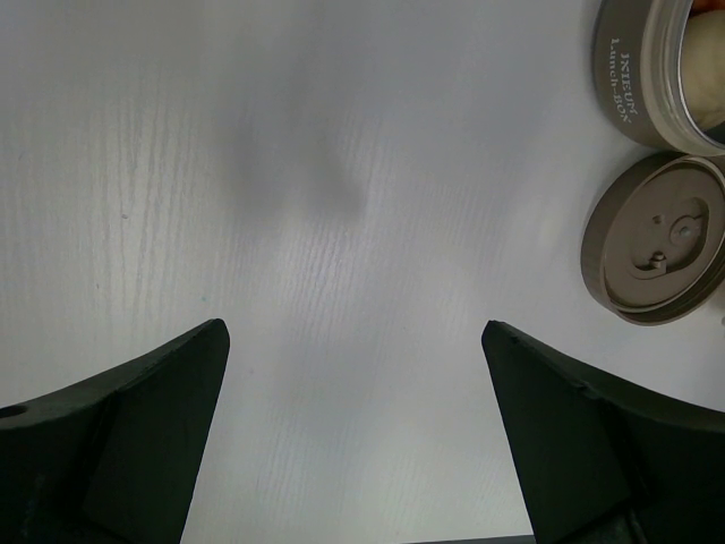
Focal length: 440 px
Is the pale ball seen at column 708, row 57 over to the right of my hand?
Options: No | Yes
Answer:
Yes
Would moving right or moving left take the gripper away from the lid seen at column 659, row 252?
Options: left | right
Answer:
left
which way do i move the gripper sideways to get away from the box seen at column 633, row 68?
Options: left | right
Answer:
left
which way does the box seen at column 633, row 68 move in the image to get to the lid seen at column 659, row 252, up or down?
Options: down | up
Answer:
down
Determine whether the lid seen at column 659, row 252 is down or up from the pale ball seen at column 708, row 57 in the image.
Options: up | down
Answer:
down
